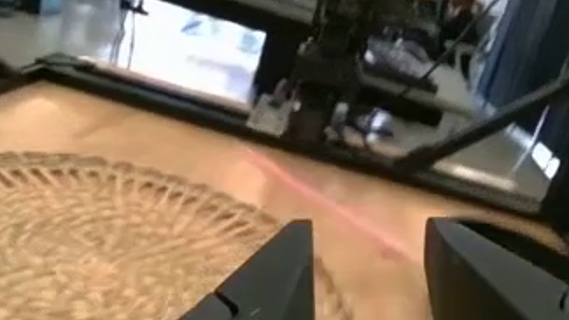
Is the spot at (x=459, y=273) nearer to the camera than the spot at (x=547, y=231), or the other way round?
The spot at (x=459, y=273), I think.
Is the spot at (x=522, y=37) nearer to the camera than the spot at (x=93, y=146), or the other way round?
The spot at (x=93, y=146), I think.
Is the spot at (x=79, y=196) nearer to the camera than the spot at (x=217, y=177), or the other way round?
The spot at (x=79, y=196), I think.
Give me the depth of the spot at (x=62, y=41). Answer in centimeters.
The spot at (x=62, y=41) sits about 431.3 cm away.
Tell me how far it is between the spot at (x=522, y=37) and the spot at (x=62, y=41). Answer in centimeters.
~376.5 cm
